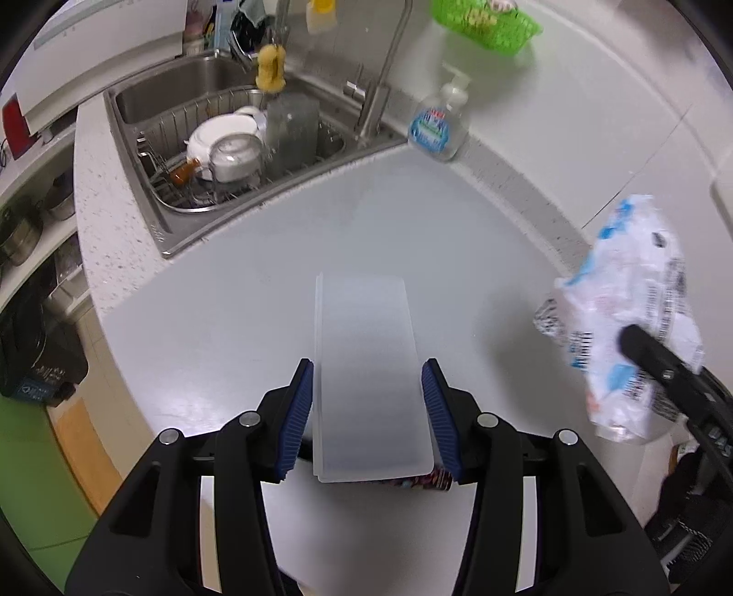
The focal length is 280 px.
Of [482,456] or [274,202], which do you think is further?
[274,202]

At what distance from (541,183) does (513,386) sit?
1.015 ft

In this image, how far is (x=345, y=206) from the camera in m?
0.304

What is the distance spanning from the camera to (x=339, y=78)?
0.458 m

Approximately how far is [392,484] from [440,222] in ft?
0.951

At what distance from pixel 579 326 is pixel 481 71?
41.0 cm

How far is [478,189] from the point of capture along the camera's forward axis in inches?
15.74

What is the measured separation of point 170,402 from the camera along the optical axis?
169 mm

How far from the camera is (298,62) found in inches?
18.99

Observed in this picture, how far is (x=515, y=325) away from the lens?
29.1cm

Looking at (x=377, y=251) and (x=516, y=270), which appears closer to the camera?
(x=377, y=251)

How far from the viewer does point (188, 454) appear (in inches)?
2.34

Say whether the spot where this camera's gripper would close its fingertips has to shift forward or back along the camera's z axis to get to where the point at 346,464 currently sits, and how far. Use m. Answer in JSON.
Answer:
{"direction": "back", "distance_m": 0.030}

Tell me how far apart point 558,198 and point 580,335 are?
1.154ft

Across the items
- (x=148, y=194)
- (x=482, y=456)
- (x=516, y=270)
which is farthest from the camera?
(x=516, y=270)

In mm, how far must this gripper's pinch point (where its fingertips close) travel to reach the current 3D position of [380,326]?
22

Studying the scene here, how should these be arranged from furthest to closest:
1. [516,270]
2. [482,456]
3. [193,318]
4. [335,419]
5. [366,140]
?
[366,140], [516,270], [193,318], [335,419], [482,456]

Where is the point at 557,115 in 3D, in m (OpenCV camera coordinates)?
(0.268, -0.256, 0.266)

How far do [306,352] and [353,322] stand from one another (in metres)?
0.104

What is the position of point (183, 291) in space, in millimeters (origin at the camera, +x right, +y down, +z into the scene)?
(-163, -5, 212)

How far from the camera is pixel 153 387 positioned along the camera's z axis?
0.556 ft

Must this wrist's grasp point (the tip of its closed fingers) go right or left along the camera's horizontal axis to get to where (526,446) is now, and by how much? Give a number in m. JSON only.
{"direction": "right", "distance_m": 0.047}

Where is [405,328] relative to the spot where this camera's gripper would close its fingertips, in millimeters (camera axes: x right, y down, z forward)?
(19, -20, 3)

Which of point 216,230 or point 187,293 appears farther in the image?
point 216,230

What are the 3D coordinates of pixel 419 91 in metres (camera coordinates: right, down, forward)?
(0.091, -0.356, 0.388)

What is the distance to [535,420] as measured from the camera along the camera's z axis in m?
0.242
